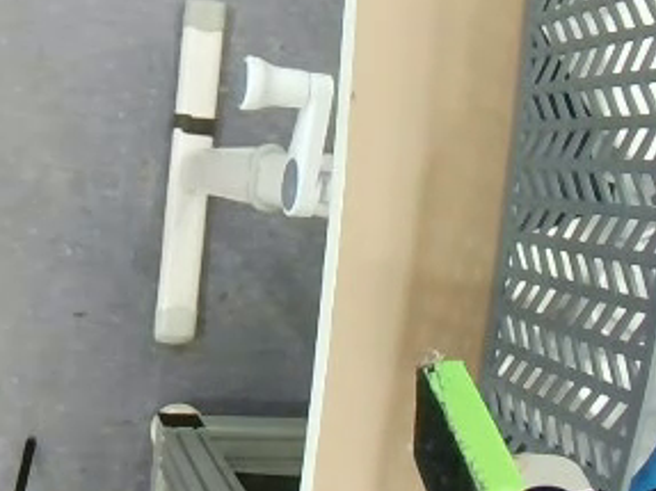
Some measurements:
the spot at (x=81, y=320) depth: 1.20 m
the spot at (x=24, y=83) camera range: 1.13 m
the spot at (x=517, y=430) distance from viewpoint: 0.37 m
